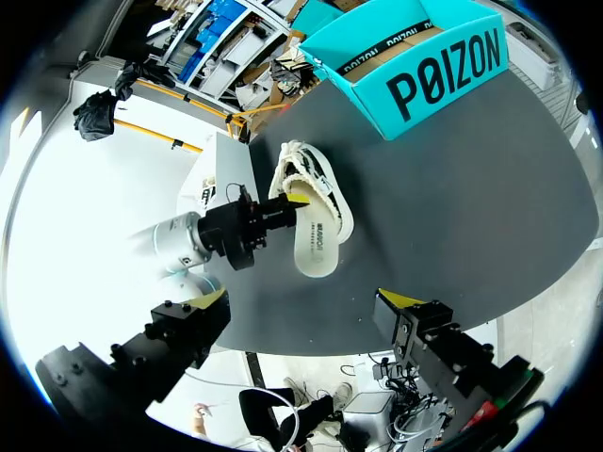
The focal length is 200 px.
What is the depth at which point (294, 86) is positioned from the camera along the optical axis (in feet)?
4.928

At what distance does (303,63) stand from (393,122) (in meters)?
1.537

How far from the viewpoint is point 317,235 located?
308 mm

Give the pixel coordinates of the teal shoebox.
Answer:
[425,67]

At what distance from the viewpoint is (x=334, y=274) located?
0.360m

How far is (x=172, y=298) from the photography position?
0.283 m

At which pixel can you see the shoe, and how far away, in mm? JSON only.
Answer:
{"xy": [318, 226], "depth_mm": 315}

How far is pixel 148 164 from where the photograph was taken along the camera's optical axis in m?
1.354

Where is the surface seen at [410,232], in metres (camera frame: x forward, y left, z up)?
(0.284, -0.171, -0.012)

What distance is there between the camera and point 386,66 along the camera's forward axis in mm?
183

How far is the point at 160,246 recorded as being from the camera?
26.7cm

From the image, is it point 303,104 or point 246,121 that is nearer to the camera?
point 303,104

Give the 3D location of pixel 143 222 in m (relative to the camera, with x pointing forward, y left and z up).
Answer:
(1.231, 1.302, 0.015)

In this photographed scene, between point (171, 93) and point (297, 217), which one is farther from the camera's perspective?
point (171, 93)

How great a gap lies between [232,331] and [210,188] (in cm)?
49.0

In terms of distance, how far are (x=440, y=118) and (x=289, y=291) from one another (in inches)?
18.70

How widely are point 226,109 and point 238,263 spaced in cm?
248.3

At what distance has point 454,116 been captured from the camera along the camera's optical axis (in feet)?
0.794

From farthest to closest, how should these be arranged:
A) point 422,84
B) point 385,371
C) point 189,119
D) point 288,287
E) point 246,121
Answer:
point 246,121
point 189,119
point 385,371
point 288,287
point 422,84
